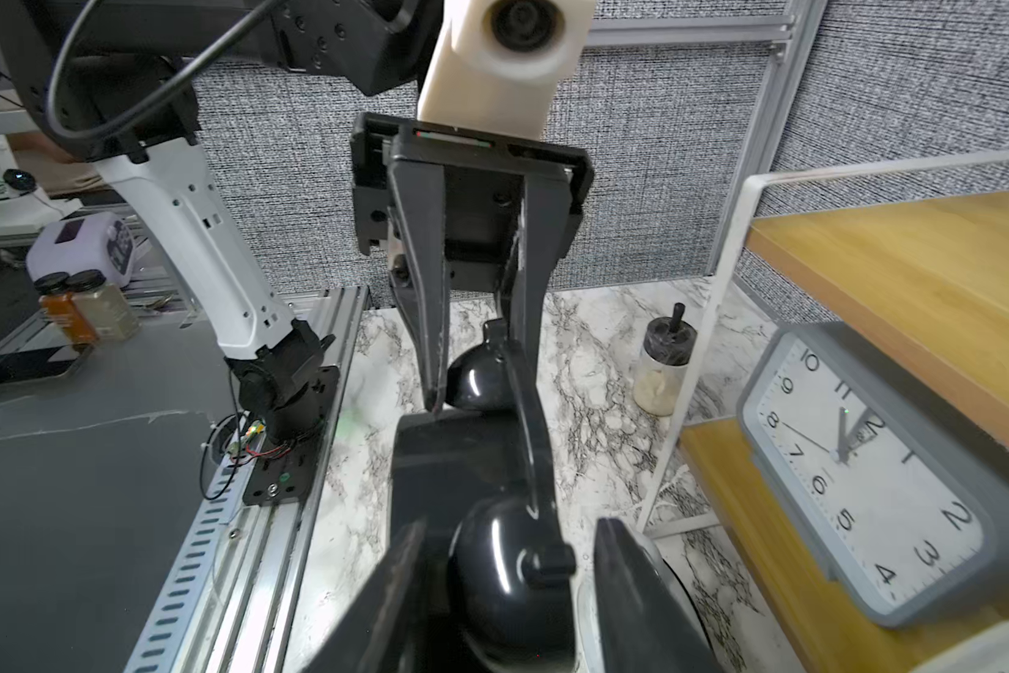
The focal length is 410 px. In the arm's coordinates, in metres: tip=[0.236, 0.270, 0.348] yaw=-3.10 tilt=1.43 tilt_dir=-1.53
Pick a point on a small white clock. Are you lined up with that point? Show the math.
Small white clock: pixel (907, 506)
Where the gripper would land if it went straight down: (514, 548)
Error right in the image ≈ 0.210 m
Error up in the image ≈ 0.076 m
Image right, in the arm's axes = (cos(yaw), sin(yaw)) = (cos(-3.10), sin(-3.10)) = (-0.999, -0.042)
Image up, in the arm's axes = (-sin(yaw), cos(yaw)) = (0.042, -0.999)
Move = error right × image right + error up × image up = 0.210 × (-0.999, -0.042) + 0.076 × (0.042, -0.999) = (-0.207, -0.085) m
New position = tip + move = (0.236, 0.270) + (-0.207, -0.085) = (0.029, 0.185) m
Length of the move = √((-0.207)² + (-0.085)²) = 0.224 m
Lined up (within 0.02 m)? 0.224 ≥ 0.02, so no
